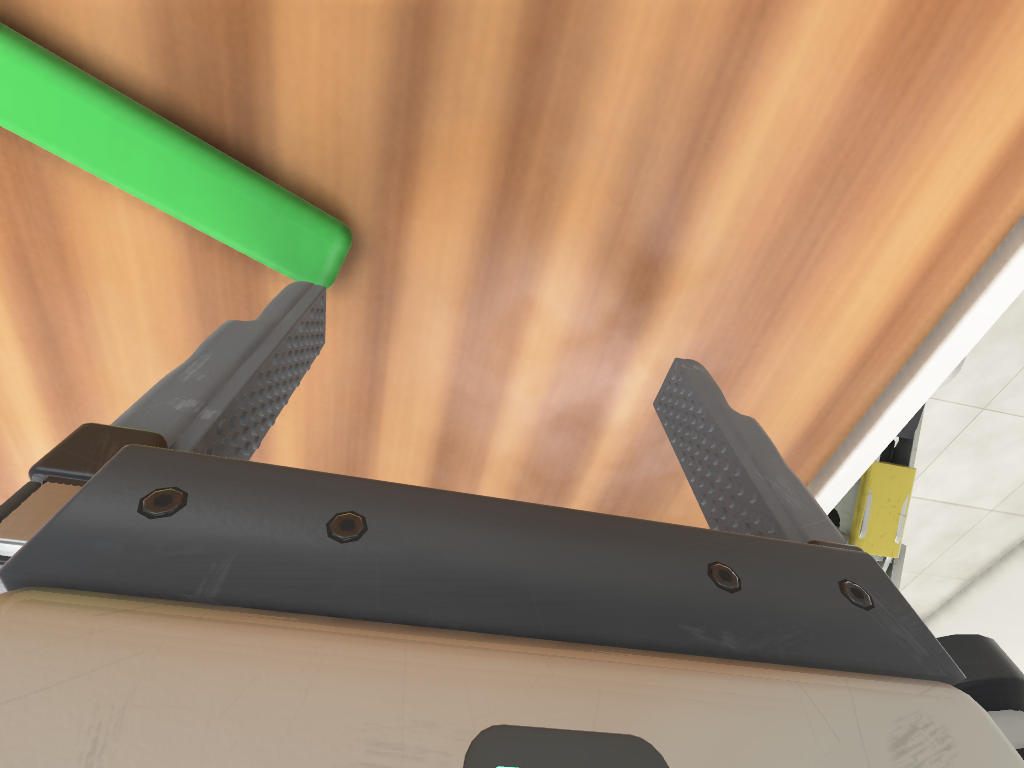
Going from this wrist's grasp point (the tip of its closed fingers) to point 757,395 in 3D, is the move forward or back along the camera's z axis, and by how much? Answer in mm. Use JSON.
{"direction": "forward", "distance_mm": 46}

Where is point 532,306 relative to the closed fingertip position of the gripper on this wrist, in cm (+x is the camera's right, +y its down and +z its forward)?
(1.0, -1.8, 2.2)

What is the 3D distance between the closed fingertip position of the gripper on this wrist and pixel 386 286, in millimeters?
51

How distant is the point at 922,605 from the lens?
1.607 m

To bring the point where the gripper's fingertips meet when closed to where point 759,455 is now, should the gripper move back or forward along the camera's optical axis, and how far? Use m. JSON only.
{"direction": "back", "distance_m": 0.037}

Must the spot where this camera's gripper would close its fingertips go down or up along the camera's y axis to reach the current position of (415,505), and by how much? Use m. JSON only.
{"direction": "down", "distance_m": 0.027}

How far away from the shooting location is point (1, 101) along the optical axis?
126 millimetres

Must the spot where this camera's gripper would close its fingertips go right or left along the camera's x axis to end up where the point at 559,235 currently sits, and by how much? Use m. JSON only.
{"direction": "right", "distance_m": 0.019}

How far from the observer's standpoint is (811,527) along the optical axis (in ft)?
0.318

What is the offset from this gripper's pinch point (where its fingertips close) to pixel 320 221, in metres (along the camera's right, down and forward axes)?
(-0.056, -0.039, -0.006)

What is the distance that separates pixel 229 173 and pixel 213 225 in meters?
0.017

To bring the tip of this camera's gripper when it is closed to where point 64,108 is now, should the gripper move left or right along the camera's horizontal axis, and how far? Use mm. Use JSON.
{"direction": "left", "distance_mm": 117}

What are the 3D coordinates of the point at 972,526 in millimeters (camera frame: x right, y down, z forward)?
(1351, 418, 1384)

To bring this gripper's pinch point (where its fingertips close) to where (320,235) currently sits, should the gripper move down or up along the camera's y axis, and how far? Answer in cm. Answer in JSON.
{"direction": "up", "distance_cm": 3.5}

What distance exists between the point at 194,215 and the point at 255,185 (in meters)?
0.022

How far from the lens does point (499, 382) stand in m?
0.192

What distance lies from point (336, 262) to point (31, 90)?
0.084 metres

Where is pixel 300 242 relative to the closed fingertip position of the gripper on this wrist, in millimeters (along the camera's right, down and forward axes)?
(-63, -33, -5)

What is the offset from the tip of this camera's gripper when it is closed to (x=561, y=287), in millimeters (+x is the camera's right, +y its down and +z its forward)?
(21, -24, 18)

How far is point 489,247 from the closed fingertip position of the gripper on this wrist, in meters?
0.037
